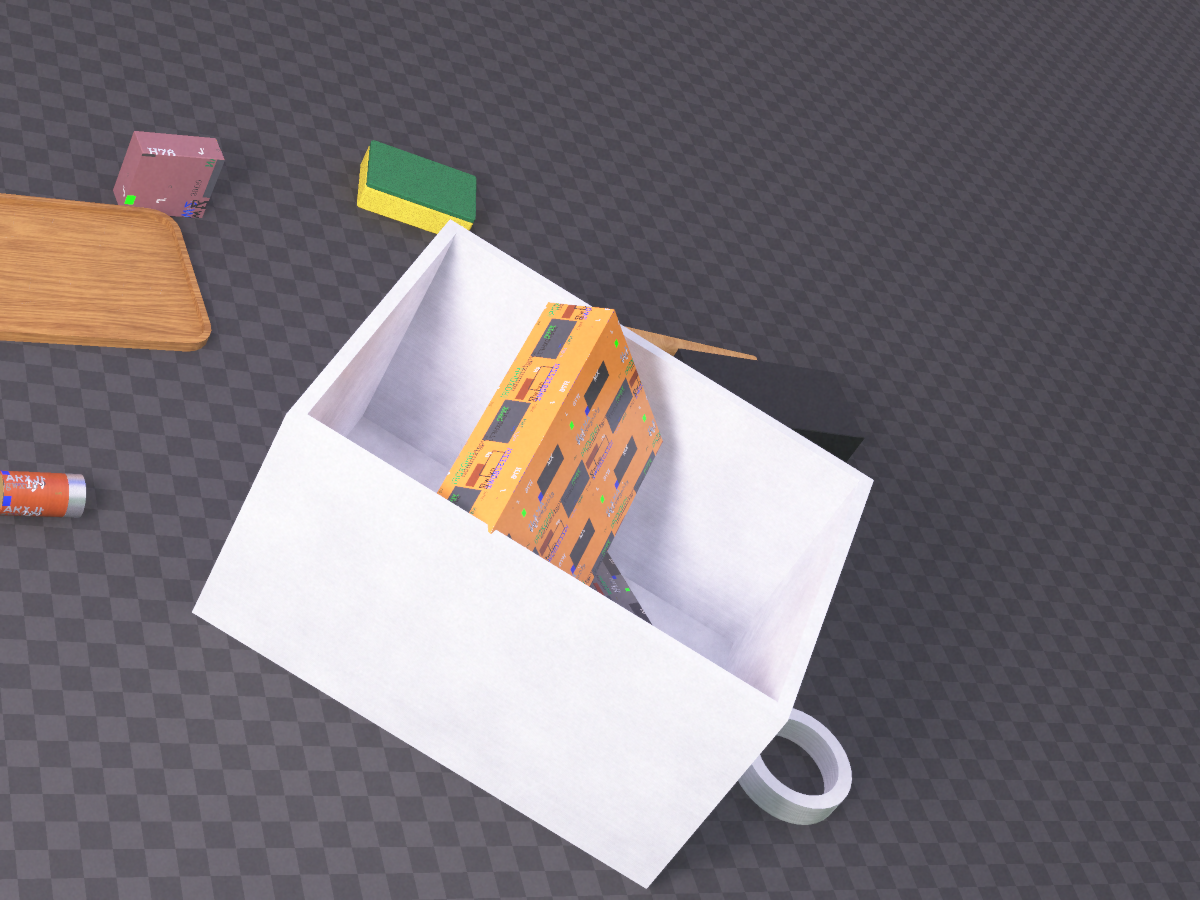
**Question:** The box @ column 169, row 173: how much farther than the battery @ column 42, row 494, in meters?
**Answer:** 0.28 meters.

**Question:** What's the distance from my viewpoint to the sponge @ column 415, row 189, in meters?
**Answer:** 1.87 meters.

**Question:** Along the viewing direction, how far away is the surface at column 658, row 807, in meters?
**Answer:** 1.39 meters.

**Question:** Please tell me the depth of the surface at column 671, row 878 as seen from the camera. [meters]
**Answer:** 1.46 meters.

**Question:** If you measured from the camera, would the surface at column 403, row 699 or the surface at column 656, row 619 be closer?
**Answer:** The surface at column 403, row 699.

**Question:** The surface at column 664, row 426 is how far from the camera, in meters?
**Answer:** 1.56 meters.

